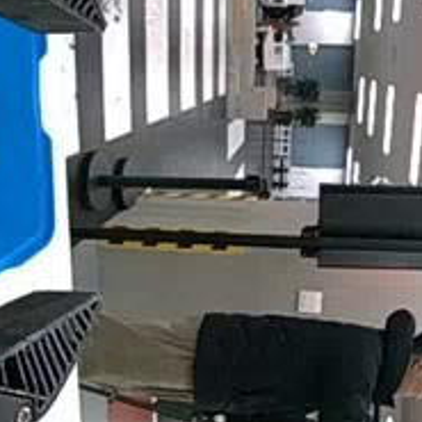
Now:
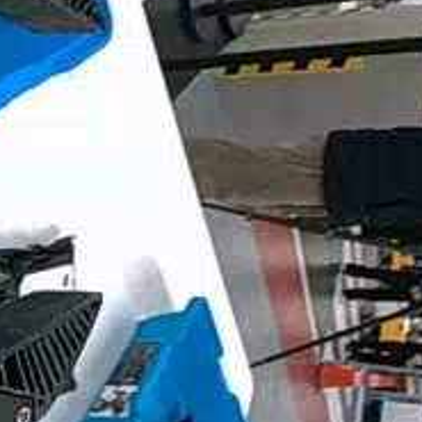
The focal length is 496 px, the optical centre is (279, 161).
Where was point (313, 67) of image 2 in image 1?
[195, 248]
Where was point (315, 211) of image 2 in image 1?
[181, 395]
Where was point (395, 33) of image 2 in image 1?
[273, 227]
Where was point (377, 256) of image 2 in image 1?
out of view
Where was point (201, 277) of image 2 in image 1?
out of view
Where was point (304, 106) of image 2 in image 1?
[183, 283]
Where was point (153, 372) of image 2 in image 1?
out of view
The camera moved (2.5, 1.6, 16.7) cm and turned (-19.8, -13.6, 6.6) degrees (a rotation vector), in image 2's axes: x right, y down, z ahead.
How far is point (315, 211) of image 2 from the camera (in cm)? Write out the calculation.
Same point in image 1: (181, 395)
Lens distortion: small
Corrected for the turn = (181, 395) rotated by (19.8, 13.6, -6.6) degrees = (320, 209)
Shift in x = 320 - 315 = 5 px, too small to triangulate
Depth by eye ≈ 166.9 cm
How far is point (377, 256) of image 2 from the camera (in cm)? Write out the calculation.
Same point in image 1: out of view, so can't triangulate
Depth by eye ≈ 685.7 cm
